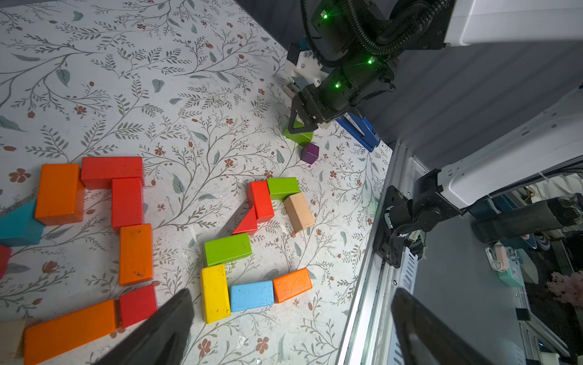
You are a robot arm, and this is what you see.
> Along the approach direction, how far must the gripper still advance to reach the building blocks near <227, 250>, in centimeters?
14.5 cm.
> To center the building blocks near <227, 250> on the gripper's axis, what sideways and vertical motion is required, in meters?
0.086 m left; 0.114 m down.
